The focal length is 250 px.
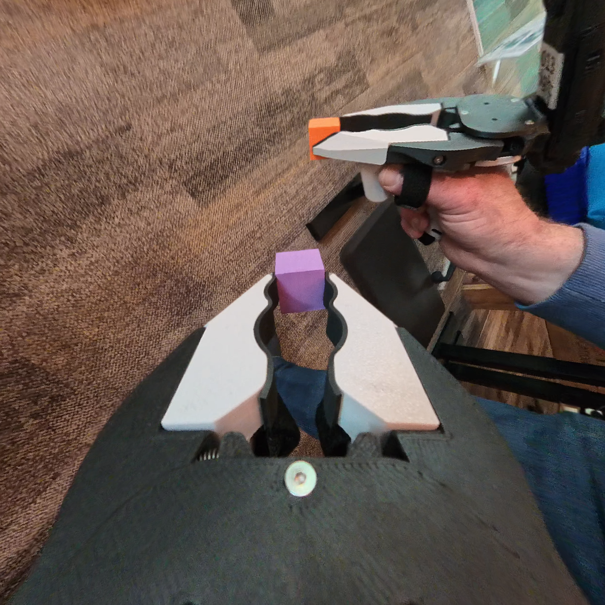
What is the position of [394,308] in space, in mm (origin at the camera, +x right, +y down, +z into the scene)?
(444, 30, 1230)

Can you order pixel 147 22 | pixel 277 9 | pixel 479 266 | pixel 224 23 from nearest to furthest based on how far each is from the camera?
1. pixel 479 266
2. pixel 147 22
3. pixel 224 23
4. pixel 277 9

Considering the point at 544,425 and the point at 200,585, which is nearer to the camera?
the point at 200,585

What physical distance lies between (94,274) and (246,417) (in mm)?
690

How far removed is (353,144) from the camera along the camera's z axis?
0.199 m

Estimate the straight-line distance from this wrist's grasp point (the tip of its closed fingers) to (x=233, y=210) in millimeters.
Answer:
701

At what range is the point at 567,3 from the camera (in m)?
0.134

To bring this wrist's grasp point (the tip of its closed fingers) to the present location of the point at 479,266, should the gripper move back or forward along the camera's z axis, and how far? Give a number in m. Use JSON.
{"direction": "forward", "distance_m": 0.084}

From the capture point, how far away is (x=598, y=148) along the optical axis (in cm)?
96.4

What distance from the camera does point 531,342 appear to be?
2733 mm

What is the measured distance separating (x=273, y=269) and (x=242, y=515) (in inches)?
32.52

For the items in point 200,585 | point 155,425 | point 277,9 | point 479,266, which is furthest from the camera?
point 277,9

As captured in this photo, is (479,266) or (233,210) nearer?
(479,266)

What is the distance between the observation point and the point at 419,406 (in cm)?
6.6

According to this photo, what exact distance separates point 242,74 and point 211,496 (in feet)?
3.445

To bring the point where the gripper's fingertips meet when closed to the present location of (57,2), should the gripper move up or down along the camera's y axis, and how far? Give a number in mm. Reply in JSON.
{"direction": "up", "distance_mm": 613}

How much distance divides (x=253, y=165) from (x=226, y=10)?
0.434 m

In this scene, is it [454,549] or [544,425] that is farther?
[544,425]

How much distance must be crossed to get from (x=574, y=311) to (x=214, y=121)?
88.1 cm

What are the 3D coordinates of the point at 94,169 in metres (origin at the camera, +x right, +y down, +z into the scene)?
(-0.470, -0.301, 0.573)

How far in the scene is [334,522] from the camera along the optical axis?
4.4 cm

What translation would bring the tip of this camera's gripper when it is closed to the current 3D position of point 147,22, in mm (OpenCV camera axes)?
(-383, -677, 477)

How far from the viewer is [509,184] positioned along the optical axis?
0.202m

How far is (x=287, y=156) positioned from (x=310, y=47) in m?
0.442

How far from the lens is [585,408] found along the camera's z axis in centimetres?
113.2

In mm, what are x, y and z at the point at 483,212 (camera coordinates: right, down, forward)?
(141, -70, 198)

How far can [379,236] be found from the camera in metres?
1.161
